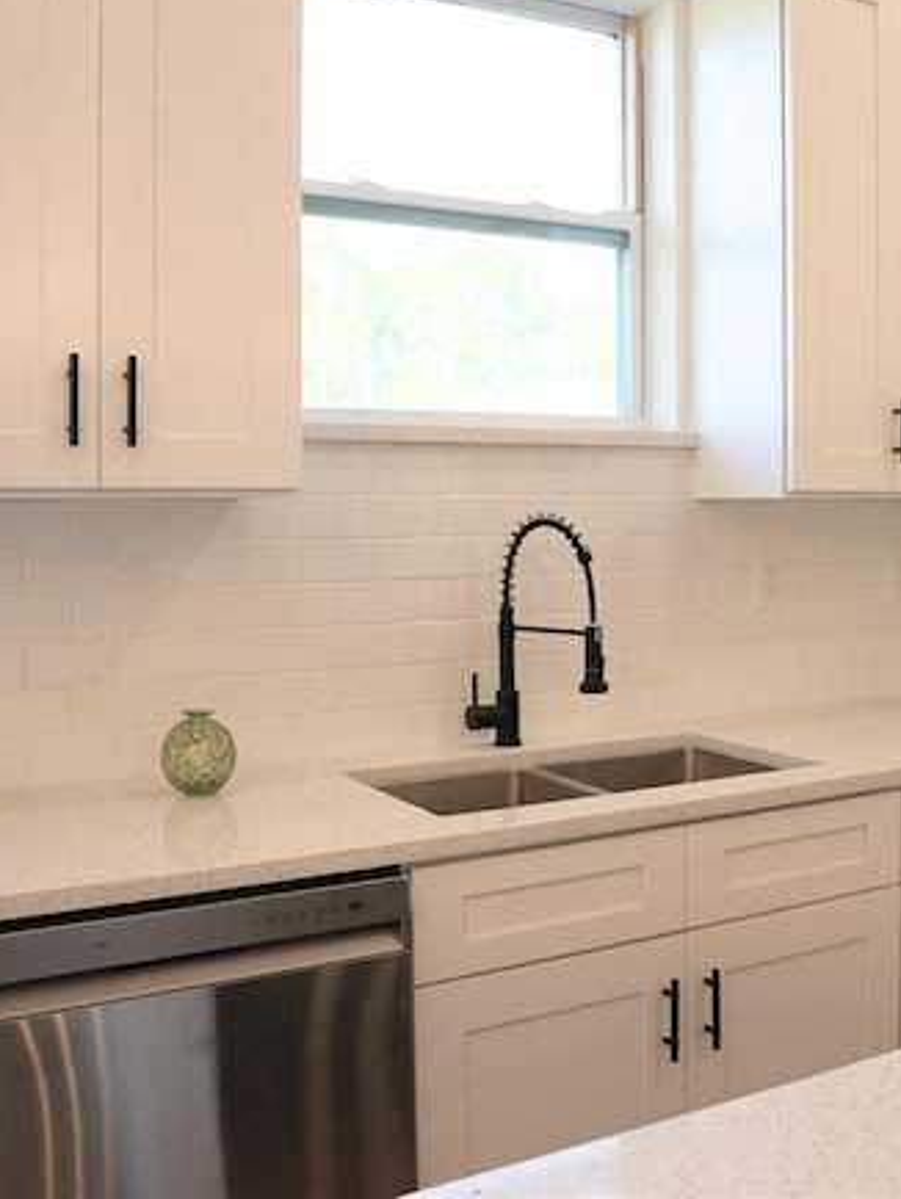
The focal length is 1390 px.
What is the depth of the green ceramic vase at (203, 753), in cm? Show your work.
Endpoints: (198, 708), (198, 797)
Real size ~ 14.6 cm
Size in pixels = 797 - 708 = 89 px
Distance from the camera = focal length * real size / size in pixels = 1390 * 14.6 / 89 = 228.0 cm
